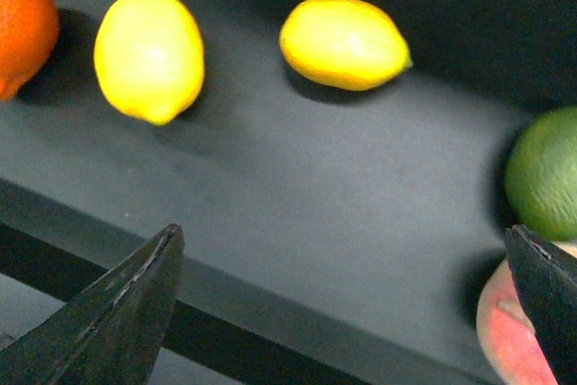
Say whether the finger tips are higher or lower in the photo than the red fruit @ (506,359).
In the photo, the finger tips appear higher than the red fruit @ (506,359).
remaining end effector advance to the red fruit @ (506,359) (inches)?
Approx. 1.8 inches.
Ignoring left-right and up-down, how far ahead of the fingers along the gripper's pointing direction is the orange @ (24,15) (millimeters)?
Approximately 184 millimeters.
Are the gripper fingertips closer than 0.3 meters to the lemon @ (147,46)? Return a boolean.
True
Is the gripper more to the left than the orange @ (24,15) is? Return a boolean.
False
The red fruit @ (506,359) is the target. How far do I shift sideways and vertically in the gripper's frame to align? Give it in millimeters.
Move 93 millimeters to the right and 124 millimeters down.
